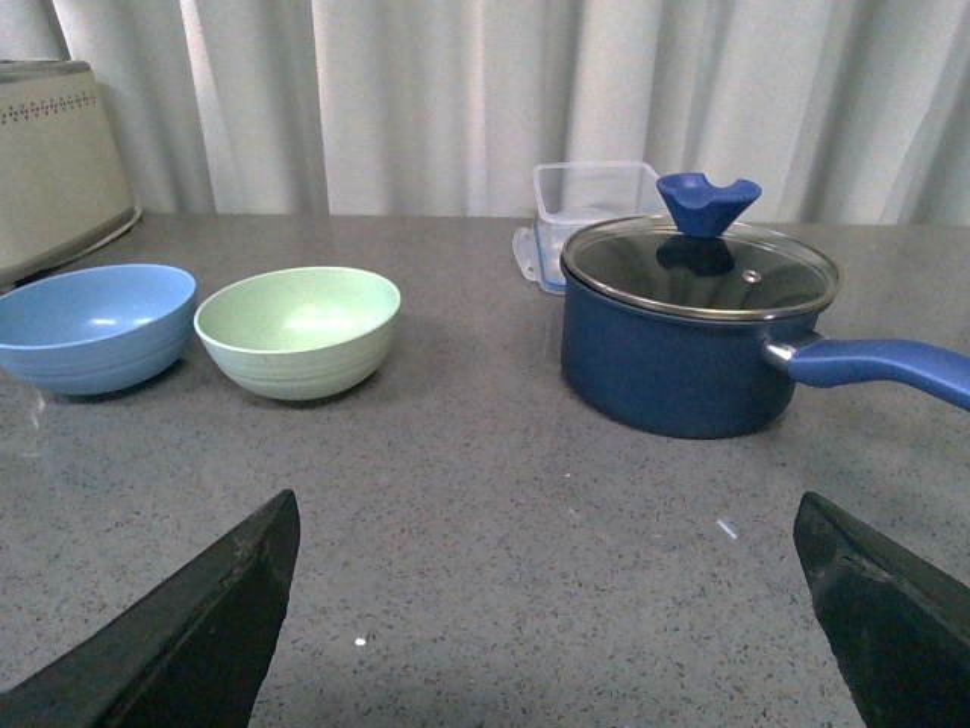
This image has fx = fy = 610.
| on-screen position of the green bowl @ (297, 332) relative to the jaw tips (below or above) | above |
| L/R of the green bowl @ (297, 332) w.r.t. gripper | left |
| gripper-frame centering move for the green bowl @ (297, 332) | left: 0.15 meters and down: 0.13 meters |
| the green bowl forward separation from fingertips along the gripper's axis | 0.34 meters |
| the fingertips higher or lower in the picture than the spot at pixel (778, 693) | higher |
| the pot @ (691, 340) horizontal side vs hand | right |
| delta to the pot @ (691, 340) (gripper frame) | right: 0.10 meters, down: 0.08 meters and forward: 0.22 meters |
